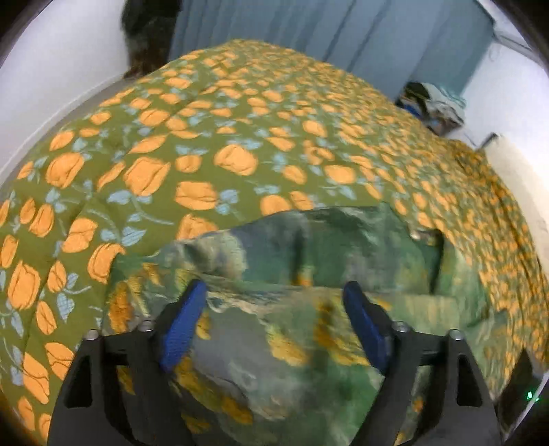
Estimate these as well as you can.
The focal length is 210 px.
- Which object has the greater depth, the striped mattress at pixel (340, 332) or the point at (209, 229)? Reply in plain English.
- The camera can't see the striped mattress from here.
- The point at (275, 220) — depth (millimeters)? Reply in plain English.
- Roughly 172 millimeters.
